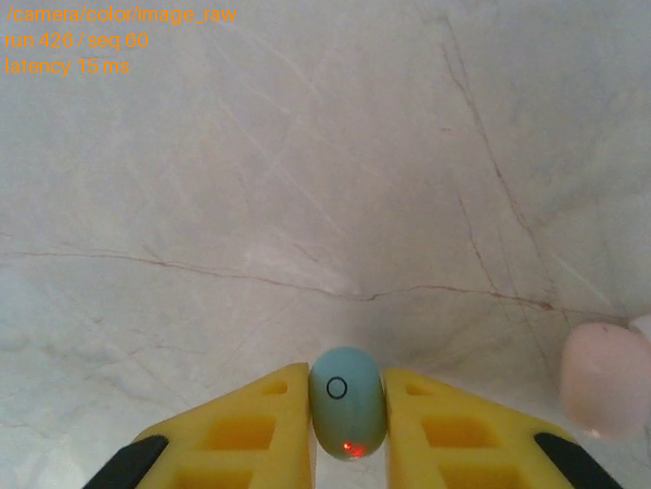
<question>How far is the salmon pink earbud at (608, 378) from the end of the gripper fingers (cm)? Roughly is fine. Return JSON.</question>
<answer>{"estimate_cm": 5}</answer>
